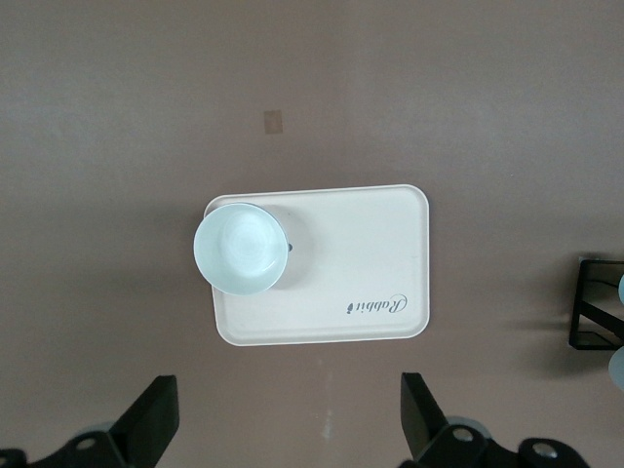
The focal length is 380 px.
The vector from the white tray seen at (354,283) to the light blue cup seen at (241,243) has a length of 16.8 centimeters.
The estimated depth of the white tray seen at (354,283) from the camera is 53.7 centimeters.
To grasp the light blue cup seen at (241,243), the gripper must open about 11.7 centimeters.
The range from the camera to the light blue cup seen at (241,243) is 51.6 centimeters.
